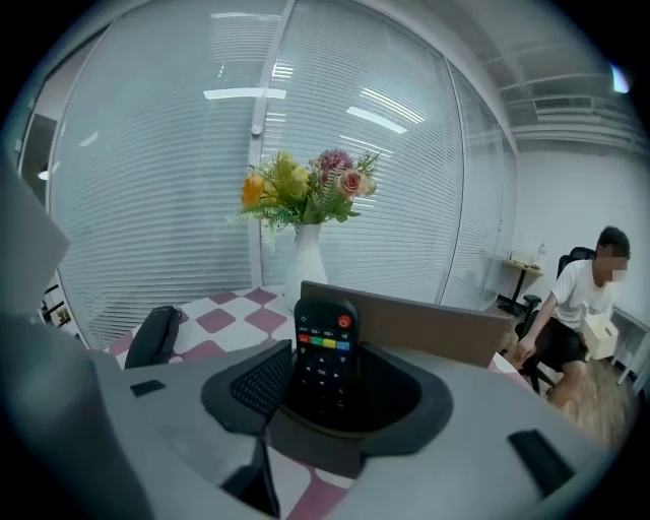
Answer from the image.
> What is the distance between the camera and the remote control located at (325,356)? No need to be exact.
Roughly 0.09 m from the viewpoint.
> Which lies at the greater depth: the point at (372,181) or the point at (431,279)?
The more distant is the point at (431,279).
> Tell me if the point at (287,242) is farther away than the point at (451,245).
nope
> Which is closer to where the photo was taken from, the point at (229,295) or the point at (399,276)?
Closer: the point at (229,295)
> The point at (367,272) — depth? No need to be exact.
Approximately 0.61 m.
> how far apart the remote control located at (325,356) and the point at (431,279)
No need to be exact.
Straight line: 0.92 m.
